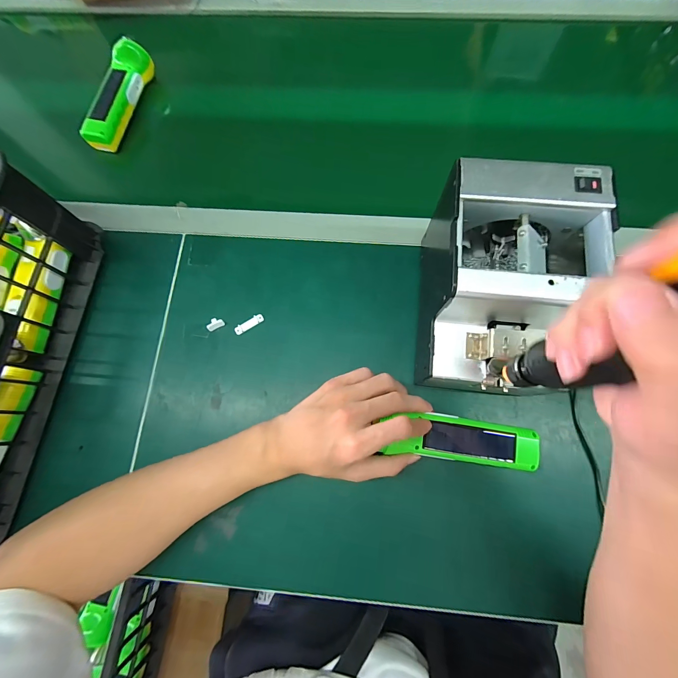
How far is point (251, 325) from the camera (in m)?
0.384
